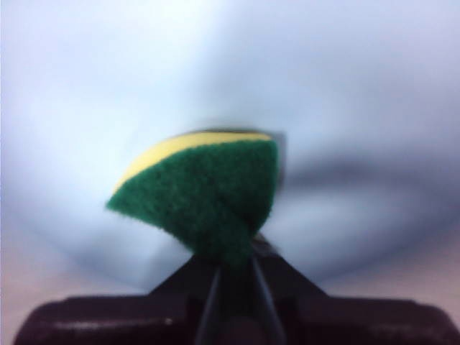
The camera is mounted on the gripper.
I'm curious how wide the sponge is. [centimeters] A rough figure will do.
5 cm.
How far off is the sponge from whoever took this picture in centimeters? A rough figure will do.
11 cm.
